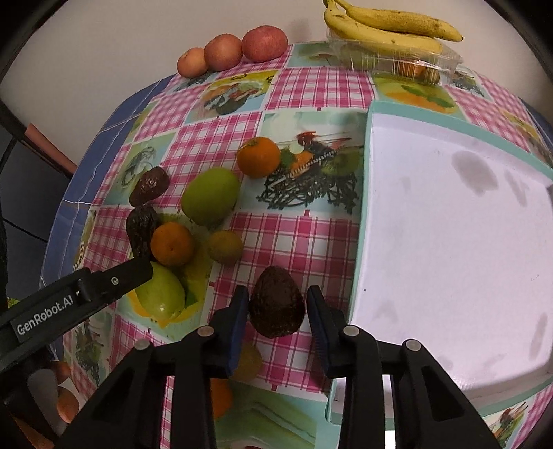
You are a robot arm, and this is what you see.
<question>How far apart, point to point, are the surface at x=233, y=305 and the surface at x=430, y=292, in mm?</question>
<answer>about 124 millimetres</answer>
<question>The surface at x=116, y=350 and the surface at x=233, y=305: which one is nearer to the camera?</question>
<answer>the surface at x=233, y=305</answer>
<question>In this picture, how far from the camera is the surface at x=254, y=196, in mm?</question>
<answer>about 173 millimetres</answer>
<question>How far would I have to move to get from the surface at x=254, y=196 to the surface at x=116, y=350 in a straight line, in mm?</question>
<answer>about 220 millimetres</answer>
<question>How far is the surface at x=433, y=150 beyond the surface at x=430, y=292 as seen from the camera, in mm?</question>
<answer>about 28 millimetres</answer>
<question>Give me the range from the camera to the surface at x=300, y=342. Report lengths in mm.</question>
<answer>about 126 millimetres</answer>
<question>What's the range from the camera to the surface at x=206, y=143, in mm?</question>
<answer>about 213 millimetres</answer>
